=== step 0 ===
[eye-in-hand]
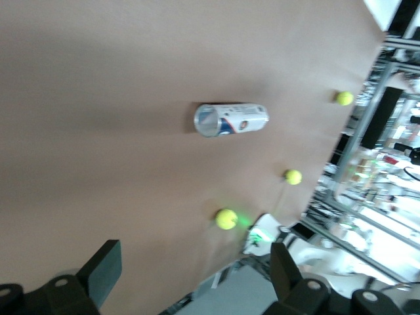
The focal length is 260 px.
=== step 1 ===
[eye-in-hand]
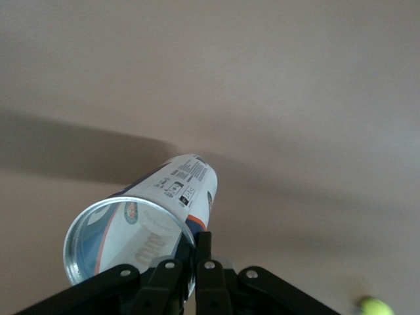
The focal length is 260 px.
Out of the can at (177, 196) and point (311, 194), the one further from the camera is point (311, 194).
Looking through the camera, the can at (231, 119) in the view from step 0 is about 58.0 centimeters away.
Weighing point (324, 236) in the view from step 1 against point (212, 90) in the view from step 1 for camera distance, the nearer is point (212, 90) in the view from step 1.
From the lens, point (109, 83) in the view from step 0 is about 41.7 centimeters away.
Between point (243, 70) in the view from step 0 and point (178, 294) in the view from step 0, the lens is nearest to point (243, 70) in the view from step 0.
